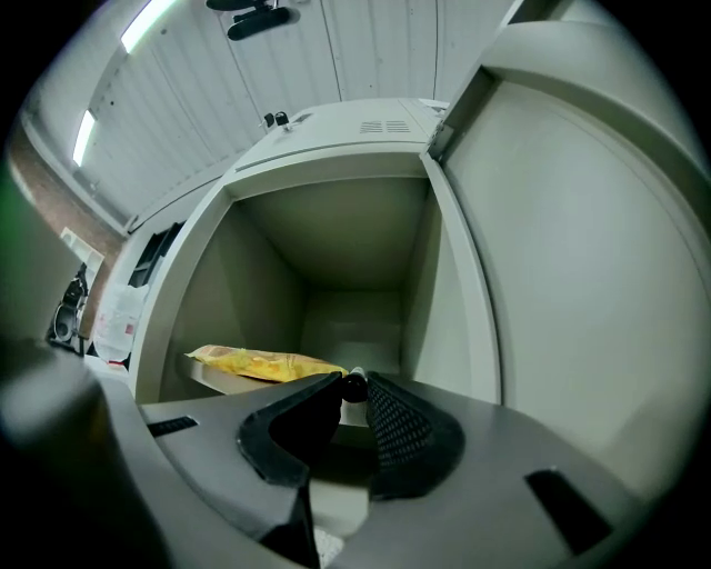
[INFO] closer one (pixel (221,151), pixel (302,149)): pixel (302,149)
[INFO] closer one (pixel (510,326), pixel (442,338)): pixel (510,326)
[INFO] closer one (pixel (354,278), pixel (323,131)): pixel (323,131)
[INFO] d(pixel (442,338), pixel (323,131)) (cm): 31.2
